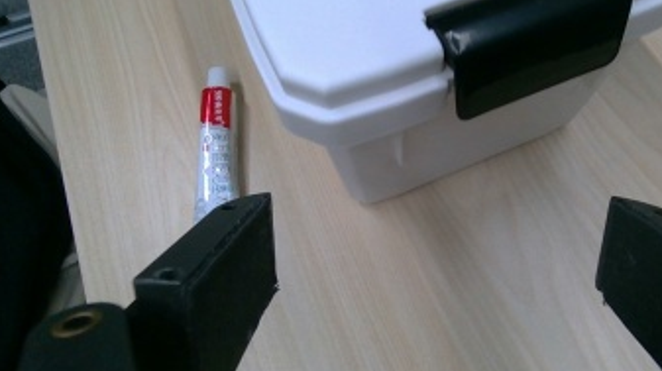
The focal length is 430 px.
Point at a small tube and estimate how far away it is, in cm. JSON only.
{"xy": [217, 189], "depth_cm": 25.7}
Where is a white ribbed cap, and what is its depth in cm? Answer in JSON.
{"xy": [217, 73], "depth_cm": 28.3}
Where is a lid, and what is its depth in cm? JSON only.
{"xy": [332, 6], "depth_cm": 13.9}
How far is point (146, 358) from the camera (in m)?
0.07
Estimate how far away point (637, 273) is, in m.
0.09
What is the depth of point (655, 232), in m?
0.08
